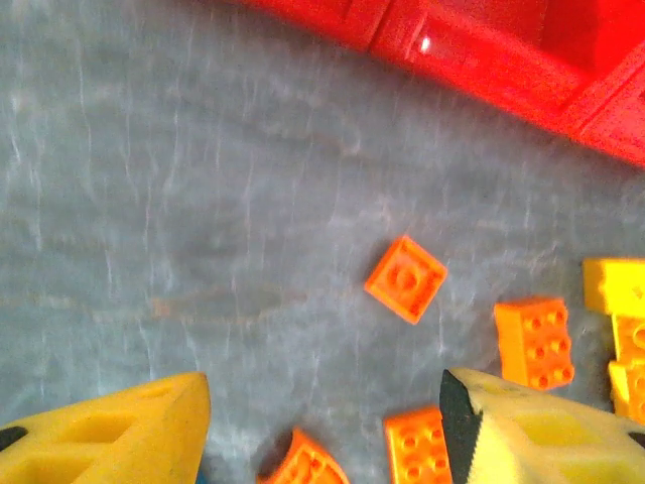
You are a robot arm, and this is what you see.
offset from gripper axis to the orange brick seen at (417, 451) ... 5.0 centimeters to the right and 11.4 centimeters down.
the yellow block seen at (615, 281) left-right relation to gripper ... Right.
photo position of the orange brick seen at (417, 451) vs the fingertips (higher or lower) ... Lower.
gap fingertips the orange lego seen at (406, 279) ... 12.3 centimeters.
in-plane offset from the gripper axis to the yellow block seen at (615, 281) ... 17.1 centimeters to the right and 4.9 centimeters down.
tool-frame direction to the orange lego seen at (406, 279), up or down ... Down.
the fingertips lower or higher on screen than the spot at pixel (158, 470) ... Higher.
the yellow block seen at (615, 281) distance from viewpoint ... 23.0 centimeters.
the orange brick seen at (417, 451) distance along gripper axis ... 6.9 centimeters.
